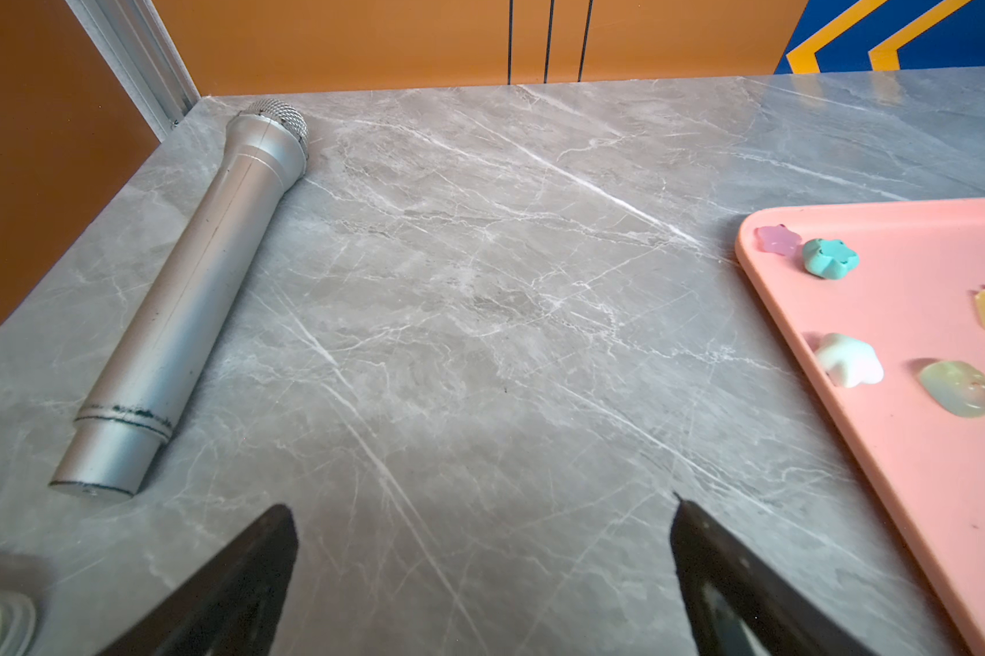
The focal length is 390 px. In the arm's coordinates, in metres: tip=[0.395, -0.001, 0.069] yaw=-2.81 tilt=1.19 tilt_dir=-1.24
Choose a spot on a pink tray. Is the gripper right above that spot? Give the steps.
Pink tray: at (914, 293)
Where the gripper would land: (486, 567)
Gap right in the picture ≈ 0.222 m
Gap up in the picture ≈ 0.112 m
Picture right, in the arm's axes = (cos(yaw), sin(yaw)) = (cos(-2.81), sin(-2.81)) = (-0.946, -0.326)
Picture up, in the arm's axes = (-sin(yaw), cos(yaw)) = (0.326, -0.946)
Move = gap right · picture right + gap up · picture up = 0.222 · (-0.946, -0.326) + 0.112 · (0.326, -0.946) = (-0.173, -0.178) m
New position = tip + move = (0.395, -0.001) + (-0.173, -0.178) = (0.222, -0.179) m
Length of the move = √((-0.173)² + (-0.178)²) = 0.248 m
Lined up (within 0.02 m)? 0.248 ≥ 0.02, so no
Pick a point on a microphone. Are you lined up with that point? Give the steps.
Microphone: at (129, 414)
Where the gripper would land: (486, 567)
Gap right in the picture ≈ -0.135 m
Gap up in the picture ≈ 0.043 m
Picture right, in the arm's axes = (cos(yaw), sin(yaw)) = (cos(-2.81), sin(-2.81)) = (-0.946, -0.326)
Picture up, in the arm's axes = (-sin(yaw), cos(yaw)) = (0.326, -0.946)
Move = gap right · picture right + gap up · picture up = -0.135 · (-0.946, -0.326) + 0.043 · (0.326, -0.946) = (0.142, 0.003) m
New position = tip + move = (0.395, -0.001) + (0.142, 0.003) = (0.537, 0.002) m
Length of the move = √(0.142² + 0.003²) = 0.142 m
Lined up (within 0.02 m)? 0.142 ≥ 0.02, so no
